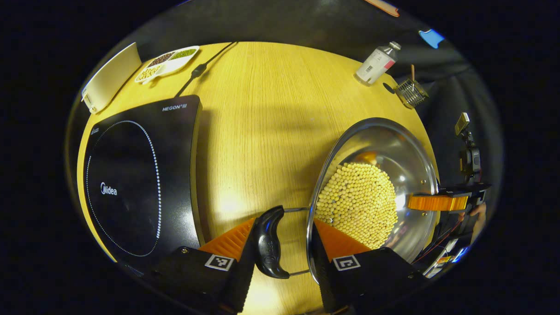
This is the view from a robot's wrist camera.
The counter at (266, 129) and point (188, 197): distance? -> 140 millimetres
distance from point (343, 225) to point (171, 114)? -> 269 millimetres
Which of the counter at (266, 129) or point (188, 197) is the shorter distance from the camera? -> Point (188, 197)
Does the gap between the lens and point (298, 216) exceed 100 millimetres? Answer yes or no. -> Yes
